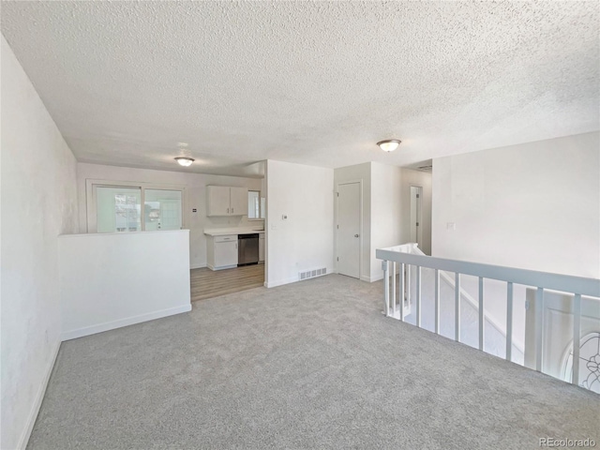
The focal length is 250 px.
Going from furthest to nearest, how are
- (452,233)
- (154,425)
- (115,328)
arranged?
(452,233)
(115,328)
(154,425)

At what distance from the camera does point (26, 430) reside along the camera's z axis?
5.11ft

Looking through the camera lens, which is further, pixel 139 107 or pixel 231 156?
pixel 231 156

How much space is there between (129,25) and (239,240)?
5.44 metres

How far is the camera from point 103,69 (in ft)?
5.69

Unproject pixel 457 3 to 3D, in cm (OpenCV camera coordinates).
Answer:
(77, -109, 121)

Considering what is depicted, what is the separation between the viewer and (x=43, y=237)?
85.8 inches

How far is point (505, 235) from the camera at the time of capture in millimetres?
3863

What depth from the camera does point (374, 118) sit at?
8.75 feet

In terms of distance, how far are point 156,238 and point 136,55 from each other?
94.6 inches

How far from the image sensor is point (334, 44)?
59.0 inches

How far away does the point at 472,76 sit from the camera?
6.06ft

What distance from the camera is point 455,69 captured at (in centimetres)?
176

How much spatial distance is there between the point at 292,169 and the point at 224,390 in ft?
13.1

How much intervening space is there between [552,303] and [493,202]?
2.13 m

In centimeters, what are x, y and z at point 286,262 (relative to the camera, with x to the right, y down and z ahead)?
(-28, 77, 501)

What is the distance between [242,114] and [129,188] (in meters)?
4.47

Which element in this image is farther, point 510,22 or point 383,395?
point 383,395

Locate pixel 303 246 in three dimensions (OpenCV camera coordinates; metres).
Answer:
(0.07, 0.45, 5.29)

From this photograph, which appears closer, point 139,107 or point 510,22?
point 510,22

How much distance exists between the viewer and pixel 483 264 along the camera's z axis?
2.50m

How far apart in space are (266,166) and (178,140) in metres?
1.66

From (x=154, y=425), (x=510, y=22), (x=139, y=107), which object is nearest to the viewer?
(x=510, y=22)
